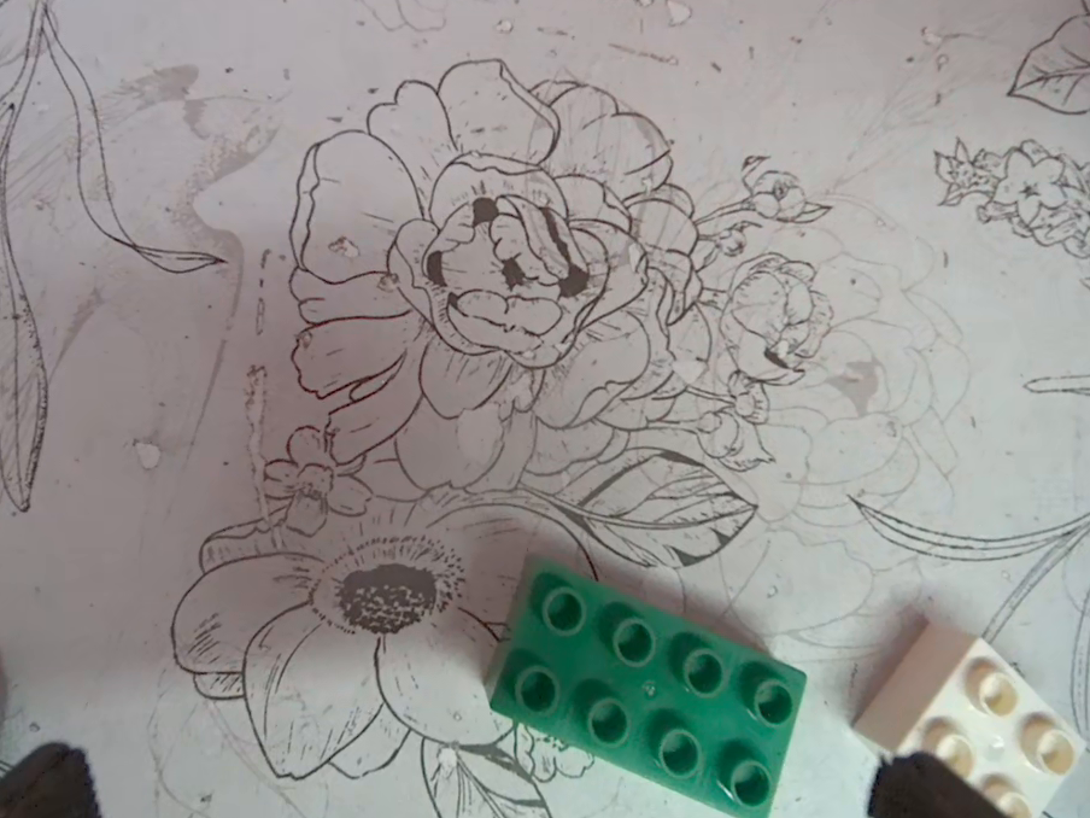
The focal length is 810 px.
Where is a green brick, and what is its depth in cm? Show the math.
Position in the image: (620, 679)
Edges: (511, 633), (786, 750)
Size in the image = √((786 − 511)² + (750 − 633)²) = 299 px
Physical size ≈ 6.4 cm
Depth = focal length × physical size ÷ size in the image = 810 × 6.4 ÷ 299 = 17.3 cm
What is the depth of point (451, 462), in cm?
20.1
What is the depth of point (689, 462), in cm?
20.4
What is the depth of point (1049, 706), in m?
0.199
